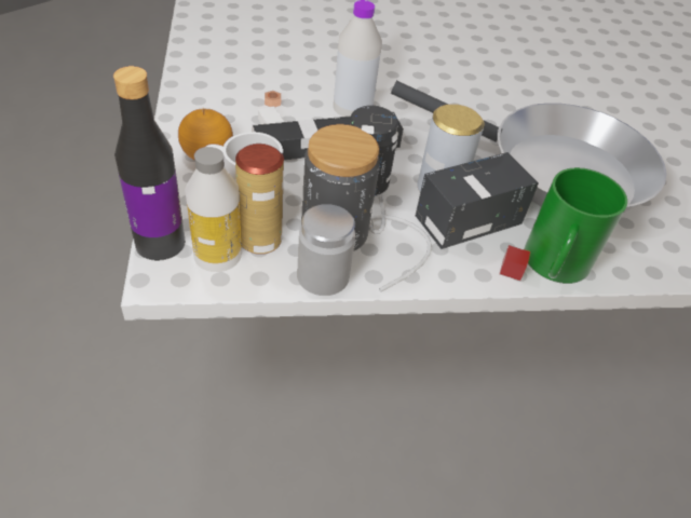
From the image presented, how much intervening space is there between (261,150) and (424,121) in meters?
0.383

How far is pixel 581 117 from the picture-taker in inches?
38.93

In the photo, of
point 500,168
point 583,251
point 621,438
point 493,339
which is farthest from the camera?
point 493,339

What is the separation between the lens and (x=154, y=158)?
25.74 inches

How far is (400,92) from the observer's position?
3.054 ft

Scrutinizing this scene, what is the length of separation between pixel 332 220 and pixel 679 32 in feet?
3.328

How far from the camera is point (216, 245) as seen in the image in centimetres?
71.8

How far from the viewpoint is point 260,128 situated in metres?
0.889

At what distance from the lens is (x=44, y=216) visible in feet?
6.655

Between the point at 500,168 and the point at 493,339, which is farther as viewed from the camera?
the point at 493,339

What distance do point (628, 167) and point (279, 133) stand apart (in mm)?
524

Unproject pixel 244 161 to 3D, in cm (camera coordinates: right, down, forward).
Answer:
(-10.9, -10.6, 68.5)

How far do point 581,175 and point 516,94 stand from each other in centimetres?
35.8

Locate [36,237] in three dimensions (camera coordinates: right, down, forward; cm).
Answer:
(-95.8, -6.5, 196.3)

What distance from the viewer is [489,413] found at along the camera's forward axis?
168.4cm

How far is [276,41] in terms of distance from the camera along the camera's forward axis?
112.8 cm

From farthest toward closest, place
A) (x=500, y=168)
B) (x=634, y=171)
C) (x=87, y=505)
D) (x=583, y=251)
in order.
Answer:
(x=87, y=505)
(x=634, y=171)
(x=500, y=168)
(x=583, y=251)

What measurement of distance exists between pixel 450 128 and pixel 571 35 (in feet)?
2.055

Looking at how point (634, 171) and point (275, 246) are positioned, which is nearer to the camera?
point (275, 246)

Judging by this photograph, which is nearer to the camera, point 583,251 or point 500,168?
point 583,251

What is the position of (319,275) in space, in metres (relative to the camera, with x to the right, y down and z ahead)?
(-0.030, 0.019, 0.708)

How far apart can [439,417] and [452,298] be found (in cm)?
98.6

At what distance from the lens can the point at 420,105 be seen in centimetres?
93.4
